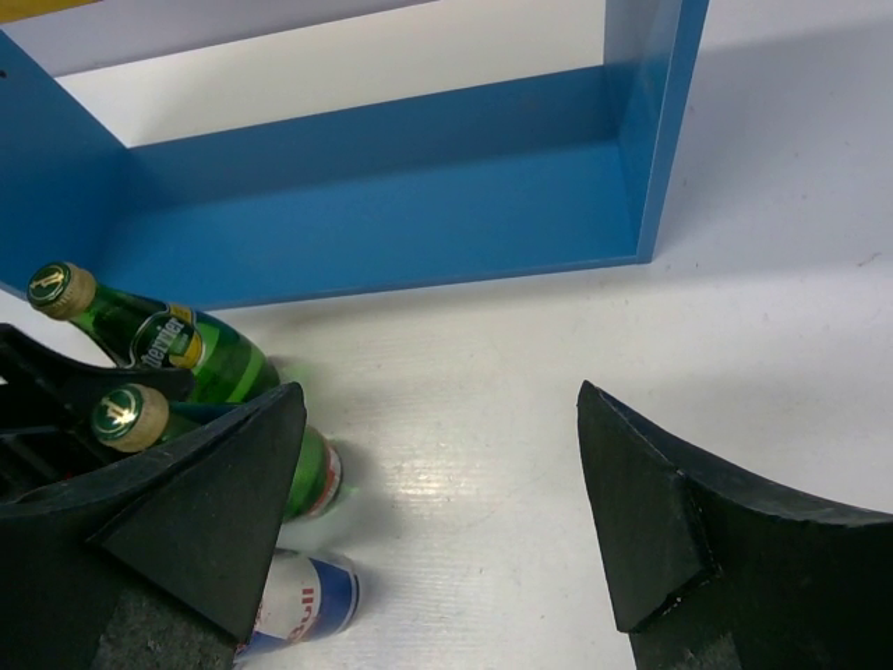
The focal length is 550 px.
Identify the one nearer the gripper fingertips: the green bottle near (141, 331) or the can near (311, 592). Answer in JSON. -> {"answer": "can"}
